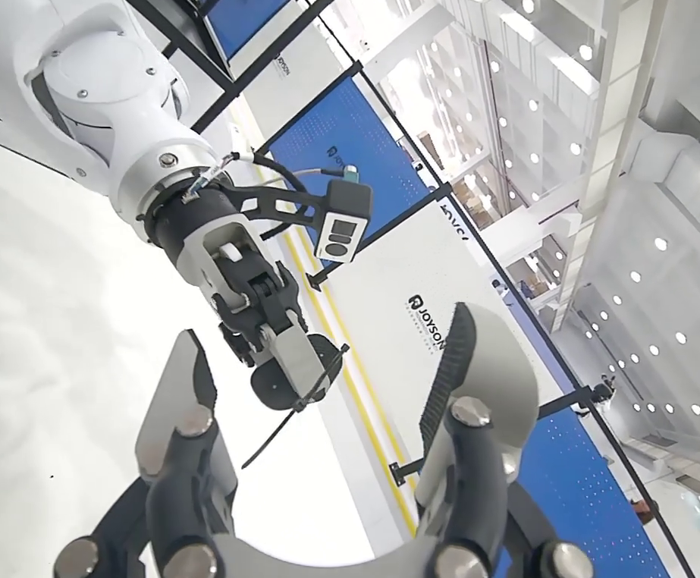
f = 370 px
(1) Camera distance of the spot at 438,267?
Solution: ~176 cm.
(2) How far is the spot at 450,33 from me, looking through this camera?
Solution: ~486 cm.
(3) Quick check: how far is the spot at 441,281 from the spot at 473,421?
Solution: ~171 cm.
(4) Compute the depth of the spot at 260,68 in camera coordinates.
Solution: ~73 cm.
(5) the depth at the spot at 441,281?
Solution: ~174 cm.
